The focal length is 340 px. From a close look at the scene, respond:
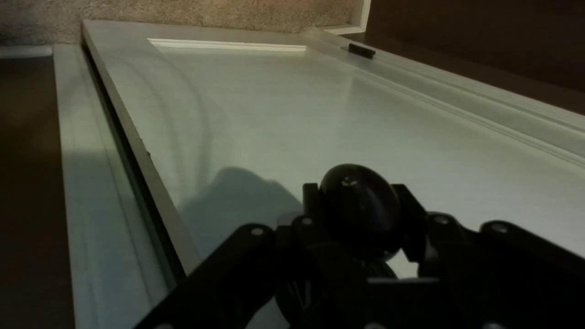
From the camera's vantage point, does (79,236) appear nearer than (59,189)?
Yes

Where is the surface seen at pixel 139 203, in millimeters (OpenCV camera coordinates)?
(-155, 37, 336)

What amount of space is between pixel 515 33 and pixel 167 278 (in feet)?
2.830

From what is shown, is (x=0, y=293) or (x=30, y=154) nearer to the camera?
(x=0, y=293)

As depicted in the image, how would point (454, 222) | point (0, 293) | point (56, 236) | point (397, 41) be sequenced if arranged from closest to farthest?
point (454, 222) → point (0, 293) → point (56, 236) → point (397, 41)

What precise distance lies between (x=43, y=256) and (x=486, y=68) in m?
0.926

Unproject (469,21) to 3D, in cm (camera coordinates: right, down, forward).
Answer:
(43.5, -36.3, 83.6)

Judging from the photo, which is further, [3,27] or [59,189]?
[3,27]

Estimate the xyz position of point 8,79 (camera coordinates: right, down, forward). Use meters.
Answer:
(-0.537, -0.165, 0.631)

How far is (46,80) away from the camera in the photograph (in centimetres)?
64.1

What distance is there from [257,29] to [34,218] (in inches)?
33.52

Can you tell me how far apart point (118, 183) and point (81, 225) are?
0.227 ft

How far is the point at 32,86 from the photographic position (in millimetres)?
609

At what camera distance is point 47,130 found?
46.9cm

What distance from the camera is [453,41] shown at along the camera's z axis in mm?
886

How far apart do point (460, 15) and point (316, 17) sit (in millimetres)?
439

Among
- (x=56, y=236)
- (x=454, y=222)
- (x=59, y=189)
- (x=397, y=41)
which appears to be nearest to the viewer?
(x=454, y=222)

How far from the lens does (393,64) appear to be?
799 mm

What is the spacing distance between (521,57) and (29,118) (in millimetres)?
956

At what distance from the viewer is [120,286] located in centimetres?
24.9

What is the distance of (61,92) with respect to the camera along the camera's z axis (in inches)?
22.85

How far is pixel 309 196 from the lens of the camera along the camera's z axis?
152 millimetres

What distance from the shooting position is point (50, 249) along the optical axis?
28.8cm
